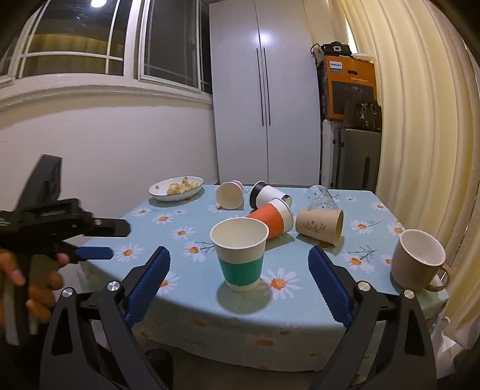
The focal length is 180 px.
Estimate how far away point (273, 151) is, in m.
1.671
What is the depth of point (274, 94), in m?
1.460
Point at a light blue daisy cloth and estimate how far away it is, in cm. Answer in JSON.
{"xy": [280, 325], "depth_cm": 18.9}
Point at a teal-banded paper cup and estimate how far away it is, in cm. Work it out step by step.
Position in the image: (239, 240)
Edges: (229, 287), (242, 217)
Size in pixels = √((242 − 229)² + (287 − 217)²) = 71 px
Actual size ≈ 10.4 cm
Depth = focal length × actual size / size in pixels = 180 × 10.4 / 71 = 26.4 cm
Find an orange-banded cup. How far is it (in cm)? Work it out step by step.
Position in the image: (275, 214)
Edges: (264, 205), (282, 233)
Size in pixels = √((282 − 264)² + (233 − 205)²) = 33 px
Actual size ≈ 6.6 cm
Depth = focal length × actual size / size in pixels = 180 × 6.6 / 33 = 36.0 cm
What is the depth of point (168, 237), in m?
0.391
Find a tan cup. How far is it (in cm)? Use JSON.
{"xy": [324, 225], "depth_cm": 30.6}
